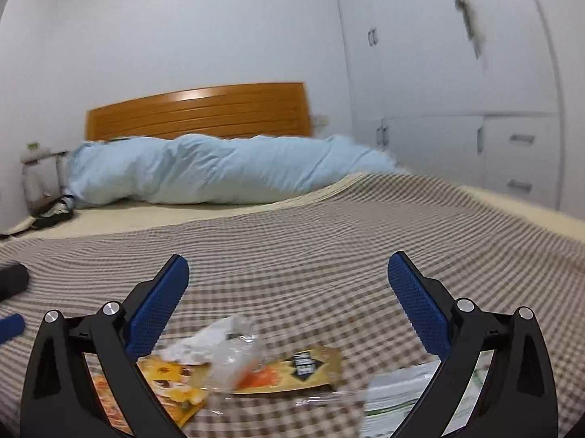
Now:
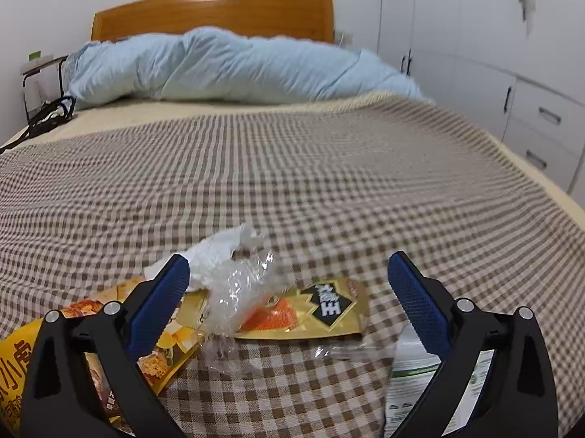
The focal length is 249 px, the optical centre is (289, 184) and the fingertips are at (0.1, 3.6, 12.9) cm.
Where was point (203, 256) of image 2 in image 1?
[205, 339]
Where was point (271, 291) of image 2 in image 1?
[259, 361]
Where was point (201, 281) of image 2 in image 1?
[204, 356]
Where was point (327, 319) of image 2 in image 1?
[302, 376]
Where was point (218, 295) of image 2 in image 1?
[218, 363]
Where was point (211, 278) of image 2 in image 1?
[212, 354]
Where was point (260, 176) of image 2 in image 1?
[248, 274]
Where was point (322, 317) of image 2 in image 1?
[298, 376]
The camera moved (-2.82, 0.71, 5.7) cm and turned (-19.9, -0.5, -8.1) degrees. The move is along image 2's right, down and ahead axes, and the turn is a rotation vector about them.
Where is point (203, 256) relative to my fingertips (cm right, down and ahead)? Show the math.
In image 1: (205, 339)
Lens distortion: too large to triangulate
Depth ≈ 15.8 cm
Right of the camera ≈ -5.8 cm
Down from the camera ≈ 4.9 cm
Offset = (right, down, depth) - fingertips = (-5.8, 4.9, 15.8) - (0.1, 3.6, 12.9) = (-5.9, 1.3, 2.9) cm
Would closing now pinch that exact spot? no
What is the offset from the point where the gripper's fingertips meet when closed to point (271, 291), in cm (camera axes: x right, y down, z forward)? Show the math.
In image 1: (259, 361)
Lens distortion: too large to triangulate
Depth ≈ 14.7 cm
Right of the camera ≈ -1.1 cm
Down from the camera ≈ 6.8 cm
Offset = (right, down, depth) - fingertips = (-1.1, 6.8, 14.7) - (0.1, 3.6, 12.9) = (-1.2, 3.2, 1.8) cm
Would closing now pinch that exact spot? no
